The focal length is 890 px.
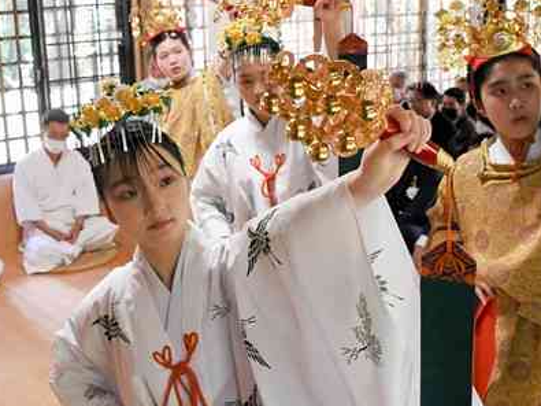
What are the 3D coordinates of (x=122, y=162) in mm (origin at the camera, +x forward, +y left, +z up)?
(1885, 314, 85)

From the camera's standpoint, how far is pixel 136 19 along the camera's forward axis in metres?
5.37

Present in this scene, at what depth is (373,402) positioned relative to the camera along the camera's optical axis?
187 centimetres

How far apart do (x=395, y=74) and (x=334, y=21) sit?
270 centimetres

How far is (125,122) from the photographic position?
75.5 inches

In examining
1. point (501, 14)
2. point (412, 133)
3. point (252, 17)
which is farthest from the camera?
point (252, 17)

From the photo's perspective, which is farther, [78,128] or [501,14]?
[501,14]

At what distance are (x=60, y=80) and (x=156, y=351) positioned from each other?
6.10 meters

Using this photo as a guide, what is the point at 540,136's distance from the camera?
271 centimetres

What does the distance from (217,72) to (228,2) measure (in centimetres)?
159

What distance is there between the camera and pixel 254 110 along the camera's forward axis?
3.44 meters

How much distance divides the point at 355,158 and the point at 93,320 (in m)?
0.70

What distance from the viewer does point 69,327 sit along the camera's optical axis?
2.08 metres

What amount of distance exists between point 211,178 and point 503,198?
1218mm

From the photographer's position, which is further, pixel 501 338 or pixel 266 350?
pixel 501 338

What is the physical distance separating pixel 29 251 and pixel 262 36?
3987mm

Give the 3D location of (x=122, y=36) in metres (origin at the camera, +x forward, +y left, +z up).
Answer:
(7.95, 1.32, 1.48)

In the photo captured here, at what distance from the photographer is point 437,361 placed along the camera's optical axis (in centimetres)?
132

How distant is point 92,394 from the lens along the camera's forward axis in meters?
2.06

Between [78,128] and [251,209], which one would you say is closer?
[78,128]

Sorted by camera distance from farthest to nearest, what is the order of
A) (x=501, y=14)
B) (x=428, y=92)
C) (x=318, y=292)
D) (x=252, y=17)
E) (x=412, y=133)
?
(x=428, y=92), (x=252, y=17), (x=501, y=14), (x=318, y=292), (x=412, y=133)

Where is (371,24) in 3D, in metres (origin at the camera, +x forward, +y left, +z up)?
(9.79, -1.10, 1.94)

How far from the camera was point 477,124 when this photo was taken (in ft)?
17.0
